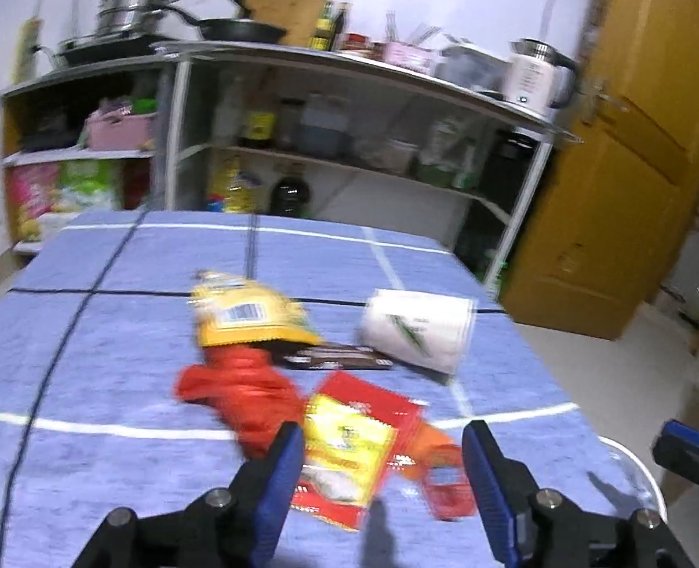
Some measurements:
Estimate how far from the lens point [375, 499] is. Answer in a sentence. From the lens, point [375, 499] is about 181 mm away.
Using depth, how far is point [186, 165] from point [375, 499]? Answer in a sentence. In the real scene, point [186, 165] and point [375, 499] are separated by 1114 mm, point to point.
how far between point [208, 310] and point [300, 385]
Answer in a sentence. The segment joining point [208, 310] and point [300, 385] has a length of 86 mm.
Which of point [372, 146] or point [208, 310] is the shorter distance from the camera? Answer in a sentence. Of point [372, 146] and point [208, 310], the one in front from the camera's view is point [208, 310].
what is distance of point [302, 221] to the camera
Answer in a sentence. The estimated depth of point [302, 221] from the camera is 513 mm.
